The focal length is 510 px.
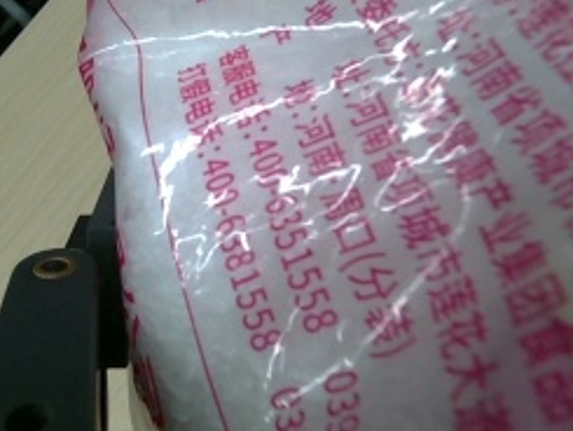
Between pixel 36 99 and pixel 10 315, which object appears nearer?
pixel 10 315

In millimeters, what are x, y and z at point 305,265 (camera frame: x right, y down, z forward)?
(2, 6, 67)

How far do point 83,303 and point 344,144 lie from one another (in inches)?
1.68

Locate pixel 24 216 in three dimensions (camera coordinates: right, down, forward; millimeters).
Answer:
(-166, 1, 301)

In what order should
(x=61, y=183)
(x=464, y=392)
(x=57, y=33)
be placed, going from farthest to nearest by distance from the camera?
(x=57, y=33) > (x=61, y=183) > (x=464, y=392)

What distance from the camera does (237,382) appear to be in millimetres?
67

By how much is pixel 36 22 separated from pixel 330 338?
0.45m

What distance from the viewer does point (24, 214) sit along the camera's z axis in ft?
0.99

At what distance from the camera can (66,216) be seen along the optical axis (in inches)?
11.19

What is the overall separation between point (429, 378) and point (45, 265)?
56 millimetres

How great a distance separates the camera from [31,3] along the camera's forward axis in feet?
5.09

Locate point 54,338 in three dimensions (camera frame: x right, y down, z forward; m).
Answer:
(-0.029, 0.016, 0.061)

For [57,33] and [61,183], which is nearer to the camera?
[61,183]

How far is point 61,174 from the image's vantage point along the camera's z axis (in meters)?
0.30

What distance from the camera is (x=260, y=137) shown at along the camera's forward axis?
0.243ft

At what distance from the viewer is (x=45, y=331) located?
6.2 cm

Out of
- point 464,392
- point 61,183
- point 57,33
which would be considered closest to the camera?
point 464,392

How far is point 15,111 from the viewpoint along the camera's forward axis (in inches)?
14.13

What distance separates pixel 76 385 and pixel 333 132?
1.80 inches

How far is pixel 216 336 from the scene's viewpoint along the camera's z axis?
68 mm

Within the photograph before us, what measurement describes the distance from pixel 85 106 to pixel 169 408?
11.63 inches
